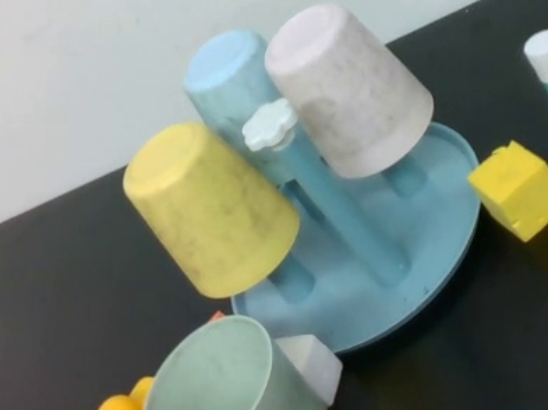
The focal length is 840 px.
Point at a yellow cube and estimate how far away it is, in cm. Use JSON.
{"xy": [513, 180], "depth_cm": 39.3}
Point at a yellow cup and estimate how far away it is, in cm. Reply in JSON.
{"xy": [226, 225], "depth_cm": 37.2}
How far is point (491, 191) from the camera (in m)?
0.397
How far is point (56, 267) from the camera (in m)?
0.637
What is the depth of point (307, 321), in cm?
43.4
